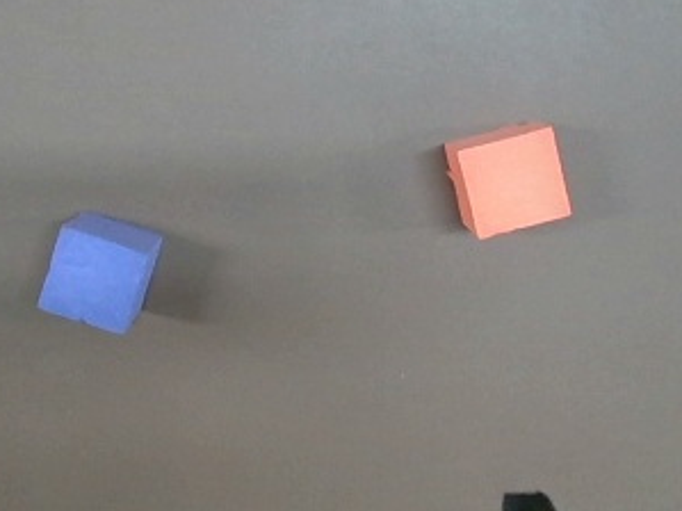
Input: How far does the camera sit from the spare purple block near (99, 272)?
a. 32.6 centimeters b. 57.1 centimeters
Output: b
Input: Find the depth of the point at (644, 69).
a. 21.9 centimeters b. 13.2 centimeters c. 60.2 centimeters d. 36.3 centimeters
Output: c
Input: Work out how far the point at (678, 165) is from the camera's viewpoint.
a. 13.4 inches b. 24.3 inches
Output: b
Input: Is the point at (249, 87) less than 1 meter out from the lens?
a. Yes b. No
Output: a
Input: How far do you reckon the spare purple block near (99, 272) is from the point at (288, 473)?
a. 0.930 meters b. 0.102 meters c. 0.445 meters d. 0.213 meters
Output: d
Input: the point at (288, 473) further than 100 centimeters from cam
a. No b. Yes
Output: a
